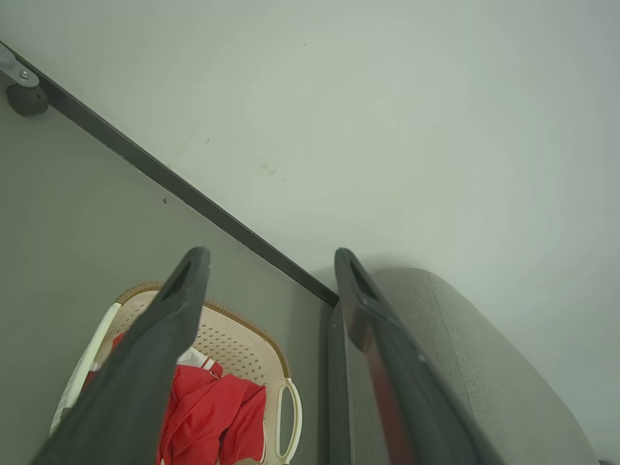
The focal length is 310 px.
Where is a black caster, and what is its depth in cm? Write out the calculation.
Position in the image: (27, 97)
Edges: (8, 102), (46, 95)
Size in the image = √((46 - 8)² + (102 - 95)²) = 39 px
True size ≈ 6.5 cm
Depth = focal length · true size / size in the image = 310 · 6.5 / 39 = 51.7 cm
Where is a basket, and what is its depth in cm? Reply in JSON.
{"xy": [231, 341], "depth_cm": 51.2}
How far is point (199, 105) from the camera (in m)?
0.573
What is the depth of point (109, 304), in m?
0.501
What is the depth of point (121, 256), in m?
0.554
